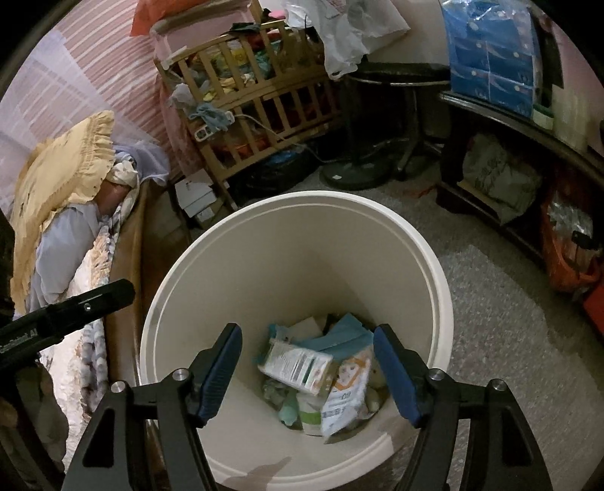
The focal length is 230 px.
How much greater is the camera distance to the wooden crib at (261, 102) than to the surface at (306, 422)? Measure in inches. Digits only.
20.6
How much greater is the camera distance to the white printed packet at (346, 392) than to the surface at (117, 332)? Measure in inches. Digits only.
2.3
How much greater is the camera distance to the surface at (330, 304) than to the surface at (284, 426)? Measure in inches. Digits only.
3.6
the surface at (306, 326) vs the surface at (121, 314), which is further away
surface at (306, 326)
What distance separates the surface at (306, 326) from the white printed packet at (346, 392)? Measure in inches. Digits only.
6.0
Tell me the distance between the camera and the surface at (155, 240). Measure in inches. Digits only.
16.4
Straight-line distance, the wooden crib at (261, 102) to the surface at (117, 332)? Measure in inches. Digits only.
38.7
